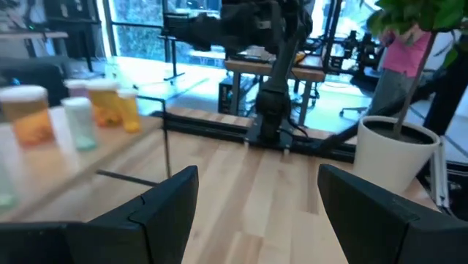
Suppose the white cap located at <96, 84> were carried across to the other side of the gripper. Would the gripper then be to the left of it, as the camera sees it? -> Yes.
To slide the white cap located at <96, 84> toward the centre of the photo, which side of it should you push on, left or right? -> Left.
